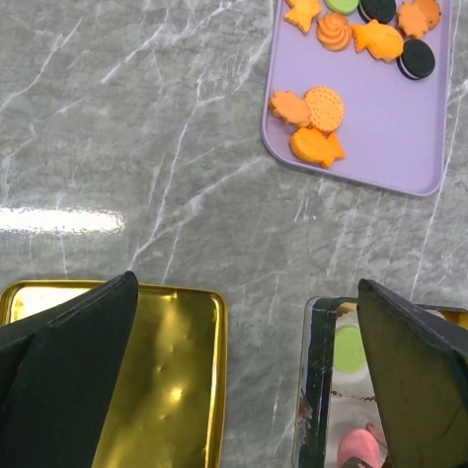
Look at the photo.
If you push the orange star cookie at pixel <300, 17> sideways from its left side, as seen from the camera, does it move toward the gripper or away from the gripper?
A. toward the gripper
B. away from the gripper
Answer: B
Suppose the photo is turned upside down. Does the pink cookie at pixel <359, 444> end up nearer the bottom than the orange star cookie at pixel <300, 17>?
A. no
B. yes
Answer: A
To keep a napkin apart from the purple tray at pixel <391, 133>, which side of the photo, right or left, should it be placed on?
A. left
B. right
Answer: A
